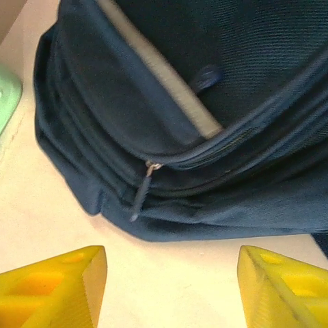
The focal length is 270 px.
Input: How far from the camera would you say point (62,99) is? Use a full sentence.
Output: Point (62,99) has a depth from the camera of 23.8cm.
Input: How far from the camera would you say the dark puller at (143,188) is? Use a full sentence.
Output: The dark puller at (143,188) has a depth from the camera of 17.5cm.
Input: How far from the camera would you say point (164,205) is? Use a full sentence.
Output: Point (164,205) has a depth from the camera of 17.8cm.
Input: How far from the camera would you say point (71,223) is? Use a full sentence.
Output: Point (71,223) has a depth from the camera of 29.0cm.
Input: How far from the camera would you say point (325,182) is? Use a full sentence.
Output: Point (325,182) has a depth from the camera of 13.8cm.
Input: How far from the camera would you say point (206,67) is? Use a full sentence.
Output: Point (206,67) has a depth from the camera of 15.5cm.
